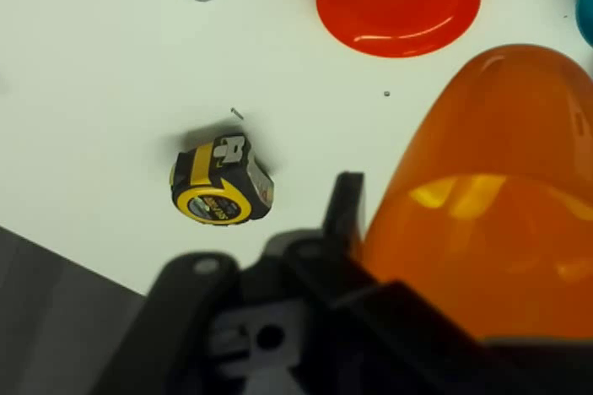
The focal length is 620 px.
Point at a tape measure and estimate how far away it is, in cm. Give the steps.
Location: (221, 185)
Opposite edges: (174, 205), (261, 168)
Span in pixels = sqrt((261 - 174)**2 + (205 - 168)**2) = 95 px
Actual span ~ 7.5 cm
Depth = focal length * actual span / span in pixels = 620 * 7.5 / 95 = 48.9 cm
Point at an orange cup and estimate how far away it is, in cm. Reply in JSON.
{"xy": [506, 227], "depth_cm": 19.1}
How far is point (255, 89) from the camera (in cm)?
45.3
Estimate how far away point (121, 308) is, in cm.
145.2
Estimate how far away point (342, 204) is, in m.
0.140
